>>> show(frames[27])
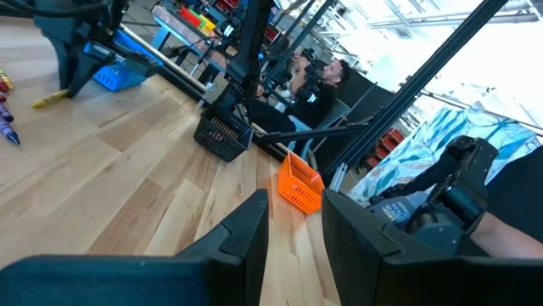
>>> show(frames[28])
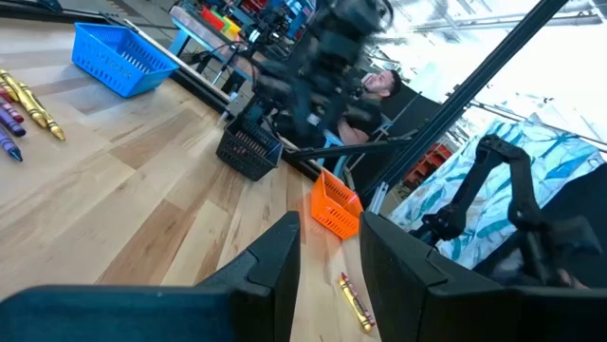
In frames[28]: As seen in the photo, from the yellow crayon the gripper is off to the right.
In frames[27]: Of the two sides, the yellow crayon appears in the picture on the left.
